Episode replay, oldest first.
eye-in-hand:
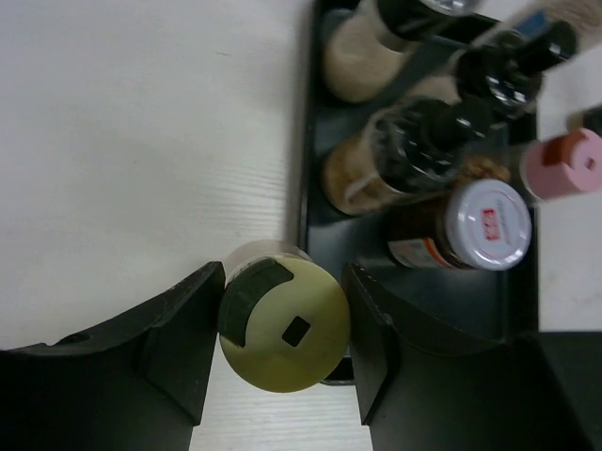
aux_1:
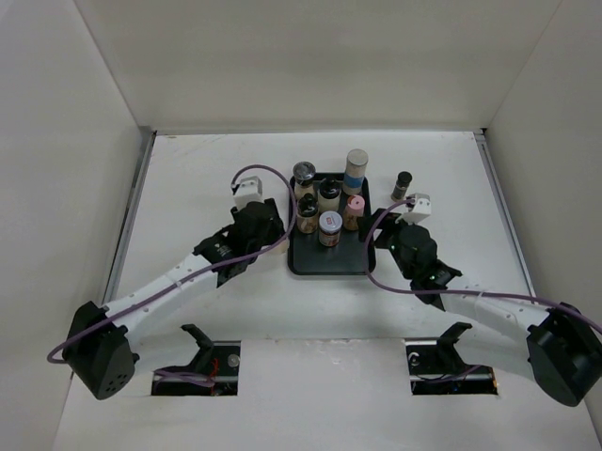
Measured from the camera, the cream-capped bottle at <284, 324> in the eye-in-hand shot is 125 millimetres away.
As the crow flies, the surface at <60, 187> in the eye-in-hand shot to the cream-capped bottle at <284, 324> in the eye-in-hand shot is 219 millimetres.
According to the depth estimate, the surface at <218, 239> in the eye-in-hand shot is 286 millimetres from the camera.
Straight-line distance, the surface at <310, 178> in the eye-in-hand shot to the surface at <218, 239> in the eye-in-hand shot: 88 millimetres.
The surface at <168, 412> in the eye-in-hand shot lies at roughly 87 millimetres from the camera.
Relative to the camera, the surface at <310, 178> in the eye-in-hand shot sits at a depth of 297 millimetres.
